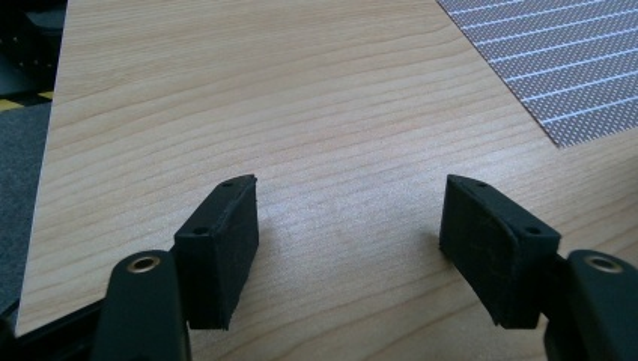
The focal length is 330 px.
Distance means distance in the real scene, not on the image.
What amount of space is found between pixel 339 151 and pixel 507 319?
77 millimetres

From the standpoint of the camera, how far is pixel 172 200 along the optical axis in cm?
11.5

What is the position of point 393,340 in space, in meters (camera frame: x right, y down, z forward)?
(0.021, 0.045, 0.092)

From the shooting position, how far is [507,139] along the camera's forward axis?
12.8 centimetres

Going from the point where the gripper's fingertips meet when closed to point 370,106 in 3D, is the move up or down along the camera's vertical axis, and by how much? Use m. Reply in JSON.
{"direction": "up", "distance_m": 0.039}

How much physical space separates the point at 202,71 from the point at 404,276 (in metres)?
0.122

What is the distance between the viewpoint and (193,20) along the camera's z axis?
167mm

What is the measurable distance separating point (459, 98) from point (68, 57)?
0.180 m

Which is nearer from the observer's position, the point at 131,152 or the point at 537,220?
the point at 537,220

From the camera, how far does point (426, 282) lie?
3.96 inches

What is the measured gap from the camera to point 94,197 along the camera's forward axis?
11.6 centimetres

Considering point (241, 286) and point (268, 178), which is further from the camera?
point (268, 178)

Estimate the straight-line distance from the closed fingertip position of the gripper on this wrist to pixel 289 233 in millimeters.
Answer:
23

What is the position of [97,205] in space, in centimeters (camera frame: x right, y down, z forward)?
(-7.8, 0.8, 11.4)

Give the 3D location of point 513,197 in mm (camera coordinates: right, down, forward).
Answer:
(69, 6, 116)

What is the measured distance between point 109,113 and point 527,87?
7.07 inches

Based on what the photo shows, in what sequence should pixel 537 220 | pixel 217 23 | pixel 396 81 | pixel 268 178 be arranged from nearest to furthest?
1. pixel 537 220
2. pixel 268 178
3. pixel 396 81
4. pixel 217 23

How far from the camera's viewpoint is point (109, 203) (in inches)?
4.51

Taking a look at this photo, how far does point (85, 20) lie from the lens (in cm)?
16.7

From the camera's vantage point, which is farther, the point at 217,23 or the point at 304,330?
the point at 217,23

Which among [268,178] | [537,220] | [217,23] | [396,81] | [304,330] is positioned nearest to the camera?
[537,220]

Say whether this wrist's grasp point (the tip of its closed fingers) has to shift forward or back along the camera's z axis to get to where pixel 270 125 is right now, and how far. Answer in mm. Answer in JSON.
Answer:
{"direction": "forward", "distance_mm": 18}

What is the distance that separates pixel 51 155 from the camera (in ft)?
0.410

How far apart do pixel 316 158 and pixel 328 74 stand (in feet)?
0.151

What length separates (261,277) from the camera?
0.333 ft

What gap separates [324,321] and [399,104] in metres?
0.091

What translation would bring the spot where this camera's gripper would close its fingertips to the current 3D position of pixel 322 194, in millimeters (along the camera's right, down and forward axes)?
(-9, -3, 3)
